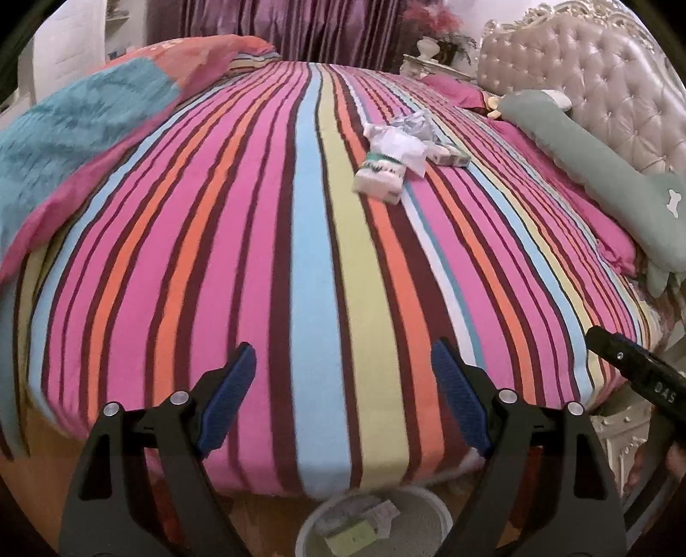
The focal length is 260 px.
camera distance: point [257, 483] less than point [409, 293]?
yep
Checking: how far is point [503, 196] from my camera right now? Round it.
14 inches
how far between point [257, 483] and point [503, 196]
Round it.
18 inches
